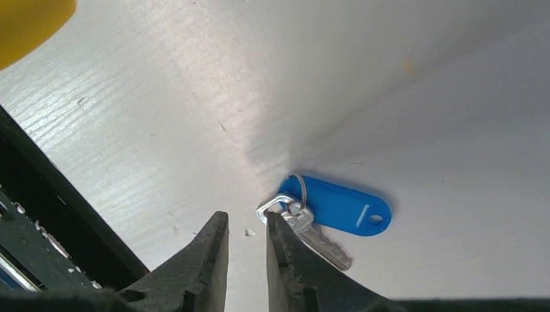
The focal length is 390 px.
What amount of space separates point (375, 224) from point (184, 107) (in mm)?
94

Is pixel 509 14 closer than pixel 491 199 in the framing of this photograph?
Yes

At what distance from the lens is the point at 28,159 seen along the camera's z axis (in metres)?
0.195

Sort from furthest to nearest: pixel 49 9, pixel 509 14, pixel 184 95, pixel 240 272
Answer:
pixel 240 272
pixel 184 95
pixel 509 14
pixel 49 9

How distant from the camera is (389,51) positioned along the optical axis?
133 mm

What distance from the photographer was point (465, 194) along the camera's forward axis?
15.5 cm

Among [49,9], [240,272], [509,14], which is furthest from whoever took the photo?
[240,272]

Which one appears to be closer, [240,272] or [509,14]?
[509,14]

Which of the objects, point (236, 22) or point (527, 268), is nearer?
point (236, 22)

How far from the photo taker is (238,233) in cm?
18.5

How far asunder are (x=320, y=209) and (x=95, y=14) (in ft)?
0.386

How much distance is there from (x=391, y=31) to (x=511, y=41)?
36 mm

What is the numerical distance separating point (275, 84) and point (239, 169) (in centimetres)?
4.2

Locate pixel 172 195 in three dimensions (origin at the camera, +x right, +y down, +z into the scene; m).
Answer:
(-0.049, 0.019, 0.181)

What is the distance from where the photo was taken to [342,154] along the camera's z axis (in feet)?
0.508

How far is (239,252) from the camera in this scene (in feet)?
0.629

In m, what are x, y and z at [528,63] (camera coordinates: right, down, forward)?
(0.080, -0.029, 0.128)

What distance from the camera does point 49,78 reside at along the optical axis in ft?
0.526

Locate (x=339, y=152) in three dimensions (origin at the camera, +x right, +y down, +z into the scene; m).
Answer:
(0.025, -0.001, 0.155)

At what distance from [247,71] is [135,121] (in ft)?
0.182

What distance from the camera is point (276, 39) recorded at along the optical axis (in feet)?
0.450

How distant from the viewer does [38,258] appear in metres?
0.220

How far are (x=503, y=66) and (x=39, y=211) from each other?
22.7 centimetres
